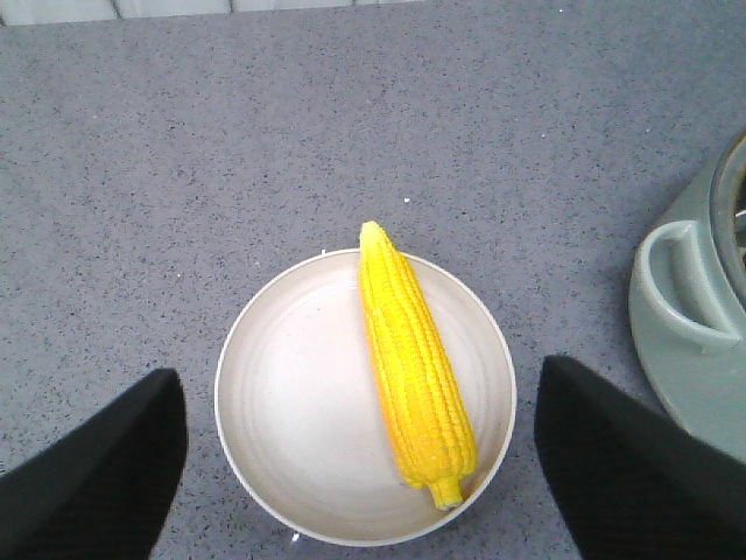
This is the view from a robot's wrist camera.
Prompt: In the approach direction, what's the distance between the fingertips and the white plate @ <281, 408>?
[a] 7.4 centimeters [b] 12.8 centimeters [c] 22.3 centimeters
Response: c

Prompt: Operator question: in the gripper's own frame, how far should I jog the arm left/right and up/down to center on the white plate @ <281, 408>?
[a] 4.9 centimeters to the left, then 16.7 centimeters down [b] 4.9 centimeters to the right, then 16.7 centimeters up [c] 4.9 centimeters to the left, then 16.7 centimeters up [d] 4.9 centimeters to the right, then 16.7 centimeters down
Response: a

